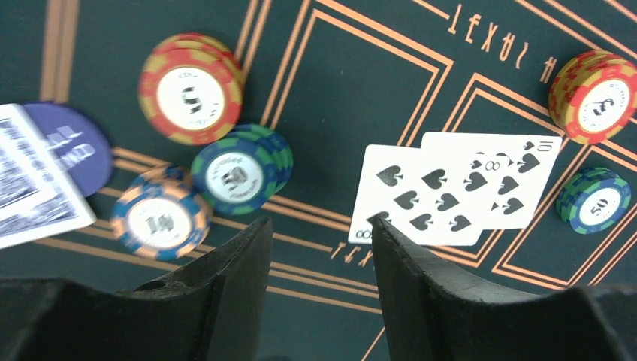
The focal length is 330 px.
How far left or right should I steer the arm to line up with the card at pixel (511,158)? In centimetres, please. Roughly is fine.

11 right

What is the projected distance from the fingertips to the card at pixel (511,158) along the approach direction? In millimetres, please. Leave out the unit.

59

